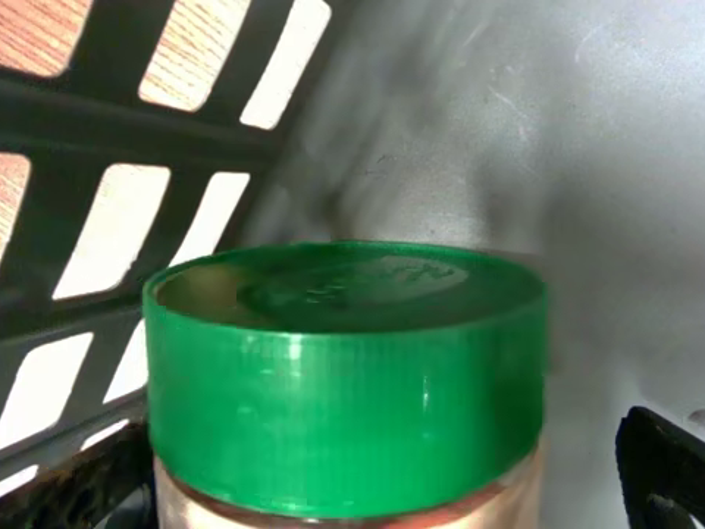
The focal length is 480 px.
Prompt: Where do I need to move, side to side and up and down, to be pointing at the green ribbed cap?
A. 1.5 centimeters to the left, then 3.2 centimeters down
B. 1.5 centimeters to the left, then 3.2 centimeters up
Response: B. 1.5 centimeters to the left, then 3.2 centimeters up

